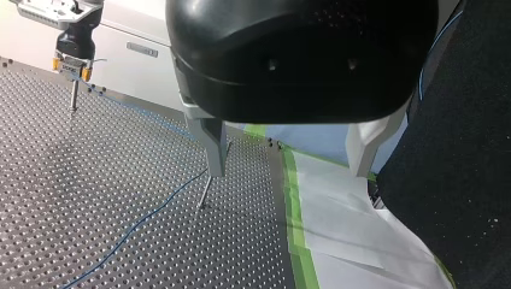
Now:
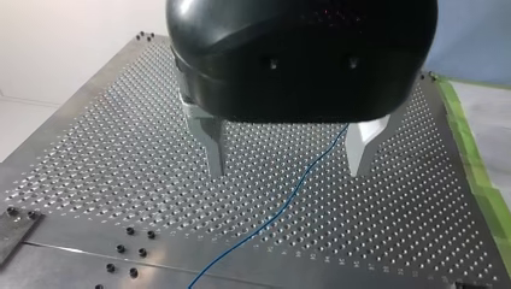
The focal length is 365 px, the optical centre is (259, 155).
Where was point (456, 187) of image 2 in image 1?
[277, 245]
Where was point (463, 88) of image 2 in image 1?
[301, 158]
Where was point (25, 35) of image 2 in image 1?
out of view
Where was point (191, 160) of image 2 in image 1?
[21, 203]
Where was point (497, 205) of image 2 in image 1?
[305, 263]
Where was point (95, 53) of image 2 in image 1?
out of view
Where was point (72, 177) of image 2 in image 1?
out of view
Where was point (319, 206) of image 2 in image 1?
[151, 259]
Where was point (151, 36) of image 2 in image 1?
[8, 62]
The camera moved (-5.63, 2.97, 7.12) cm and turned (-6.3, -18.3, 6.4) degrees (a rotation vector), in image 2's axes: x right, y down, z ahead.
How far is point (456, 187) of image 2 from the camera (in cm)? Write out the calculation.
Same point in image 1: (277, 245)
Lens distortion: small
With the camera's turn undone = (277, 245) rotated by (6.3, 18.3, -6.4) degrees = (407, 199)
Shift in x = 407 − 456 = -49 px
Pixels from centre = 407 − 259 = 148 px
Depth = (focal length × move right − pixels from centre × move ahead) ÷ shift = (365 × (-5.63) − 148 × 7.12) ÷ (-49) = (-2054.95 − 1053.76) ÷ (-49) = -3108.71 ÷ (-49) = 63.4 cm
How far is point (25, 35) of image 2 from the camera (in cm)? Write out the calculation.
Same point in image 1: out of view, so can't triangulate
Depth by eye ≈ 163.9 cm
